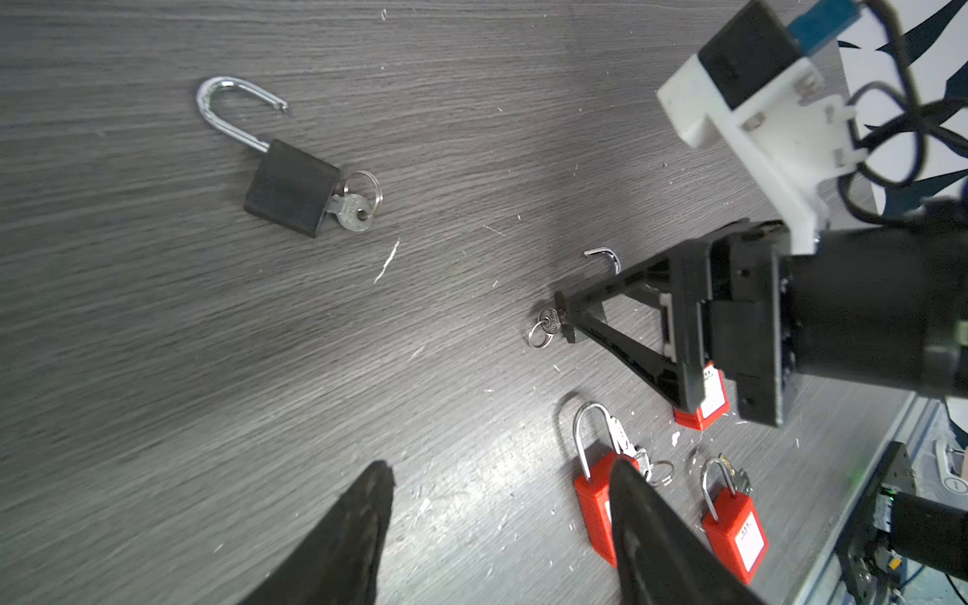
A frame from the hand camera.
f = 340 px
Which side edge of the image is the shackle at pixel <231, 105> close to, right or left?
left
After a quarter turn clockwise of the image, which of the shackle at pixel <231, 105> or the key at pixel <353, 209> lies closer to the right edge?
the shackle
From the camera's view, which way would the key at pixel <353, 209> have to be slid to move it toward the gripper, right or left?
right
